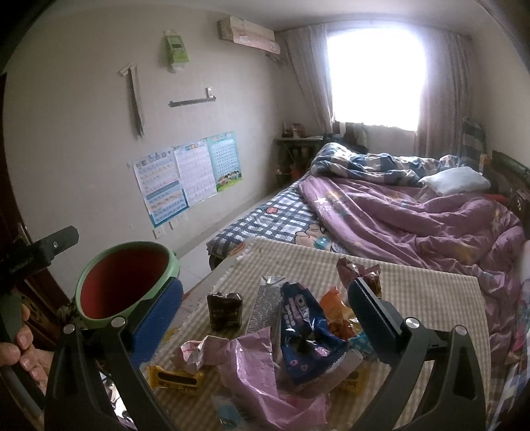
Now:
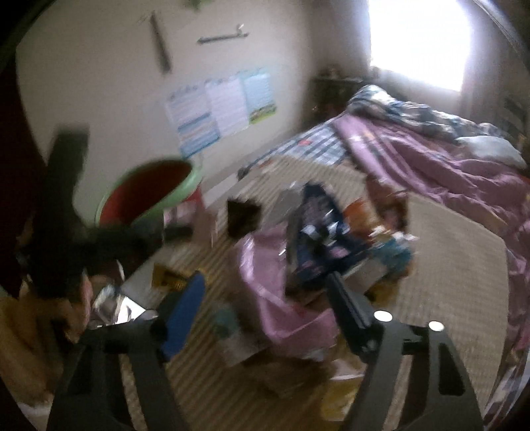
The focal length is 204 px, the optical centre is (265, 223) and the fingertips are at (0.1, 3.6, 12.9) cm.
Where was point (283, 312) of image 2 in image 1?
[279, 405]
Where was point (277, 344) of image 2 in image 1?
[280, 430]
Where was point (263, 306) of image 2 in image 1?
[262, 402]
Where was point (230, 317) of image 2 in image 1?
[233, 411]
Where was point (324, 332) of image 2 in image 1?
[319, 416]
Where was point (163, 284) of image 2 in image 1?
[160, 384]
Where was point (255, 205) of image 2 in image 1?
[236, 299]
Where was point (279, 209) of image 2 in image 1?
[260, 305]
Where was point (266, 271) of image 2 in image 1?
[259, 372]
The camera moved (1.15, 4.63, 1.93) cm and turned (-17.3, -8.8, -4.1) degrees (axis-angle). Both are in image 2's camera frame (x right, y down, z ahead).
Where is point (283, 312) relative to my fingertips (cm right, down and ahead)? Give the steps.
Match in image 1: (279, 405)
Lens distortion: too large to triangulate
Depth: about 13.8 cm
Right of the camera: about 1.3 cm
Down from the camera: about 6.4 cm
Offset = (right, down, depth) - fingertips = (1.3, 6.4, 13.8) - (0.1, 3.6, 12.9) = (1.2, 2.8, 0.9) cm
Is that point where the fingertips would close? no
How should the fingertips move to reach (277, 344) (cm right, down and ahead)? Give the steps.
Match in image 1: (280, 430)
Lens distortion: too large to triangulate
Depth: about 12.3 cm
Right of the camera: about 0.8 cm
Down from the camera: about 8.3 cm
Offset = (right, down, depth) - fingertips = (0.8, 8.3, 12.3) - (0.1, 3.6, 12.9) = (0.7, 4.7, -0.6) cm
Is that point where the fingertips would close? no
